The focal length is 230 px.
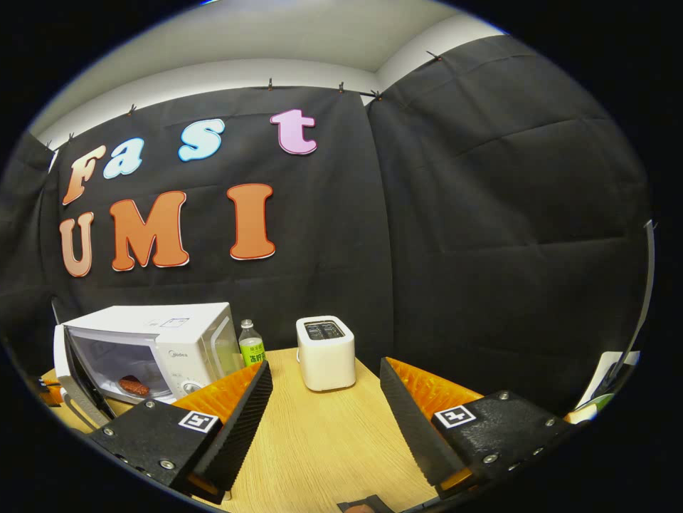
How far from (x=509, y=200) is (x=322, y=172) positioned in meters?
0.68

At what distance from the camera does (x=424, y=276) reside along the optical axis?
0.80 m

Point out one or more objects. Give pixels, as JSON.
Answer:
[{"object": "microwave", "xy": [148, 350]}, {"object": "wooden table", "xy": [326, 441]}, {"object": "food", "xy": [134, 385]}]

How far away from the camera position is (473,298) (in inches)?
24.44

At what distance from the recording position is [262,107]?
757 mm

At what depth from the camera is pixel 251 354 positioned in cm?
45.4

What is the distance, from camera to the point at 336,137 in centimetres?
87.5

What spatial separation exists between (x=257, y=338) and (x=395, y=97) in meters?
1.27

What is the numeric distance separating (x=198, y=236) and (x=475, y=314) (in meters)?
0.96

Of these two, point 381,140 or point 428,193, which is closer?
point 428,193

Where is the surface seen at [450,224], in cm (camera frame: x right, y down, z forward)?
(37.0, -12.2, 70.1)

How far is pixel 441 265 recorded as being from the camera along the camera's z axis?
28.96 inches

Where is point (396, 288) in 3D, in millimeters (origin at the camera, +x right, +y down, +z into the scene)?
(231, 151, 918)

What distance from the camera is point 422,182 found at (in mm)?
794

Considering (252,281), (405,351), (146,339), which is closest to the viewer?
(146,339)

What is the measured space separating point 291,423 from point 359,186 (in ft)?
2.99

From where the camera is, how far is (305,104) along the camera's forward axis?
83.2 centimetres
